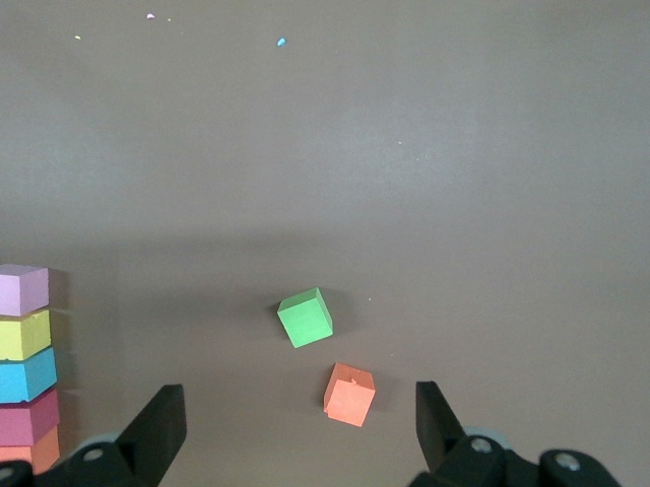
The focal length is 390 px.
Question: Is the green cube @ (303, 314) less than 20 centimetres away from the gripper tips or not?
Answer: no

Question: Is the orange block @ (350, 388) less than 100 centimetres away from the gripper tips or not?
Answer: yes

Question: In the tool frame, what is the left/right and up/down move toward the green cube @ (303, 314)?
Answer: left 2.0 centimetres, down 8.2 centimetres

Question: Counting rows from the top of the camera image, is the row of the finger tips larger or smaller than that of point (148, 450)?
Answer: smaller

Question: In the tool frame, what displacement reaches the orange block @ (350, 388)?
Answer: right 4.9 centimetres, down 19.4 centimetres, forward 38.6 centimetres

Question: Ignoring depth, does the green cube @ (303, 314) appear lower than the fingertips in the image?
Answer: no

